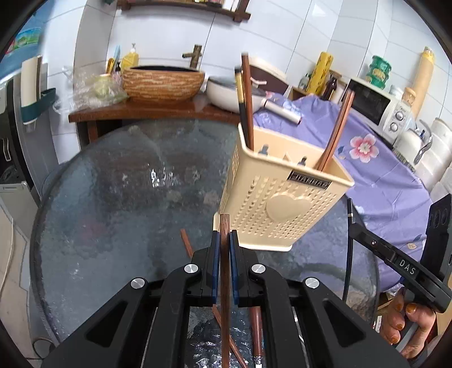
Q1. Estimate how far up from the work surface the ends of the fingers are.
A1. 11.2cm

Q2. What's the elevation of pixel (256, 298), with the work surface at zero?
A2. 15.0cm

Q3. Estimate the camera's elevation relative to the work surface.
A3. 22.2cm

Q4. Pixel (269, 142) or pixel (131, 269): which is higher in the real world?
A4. pixel (269, 142)

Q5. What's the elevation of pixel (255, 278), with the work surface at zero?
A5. 14.8cm

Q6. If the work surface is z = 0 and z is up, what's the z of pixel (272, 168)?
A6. 14.8cm

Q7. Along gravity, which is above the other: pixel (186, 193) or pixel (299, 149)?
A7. pixel (299, 149)

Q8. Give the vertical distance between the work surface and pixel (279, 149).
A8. 13.9cm

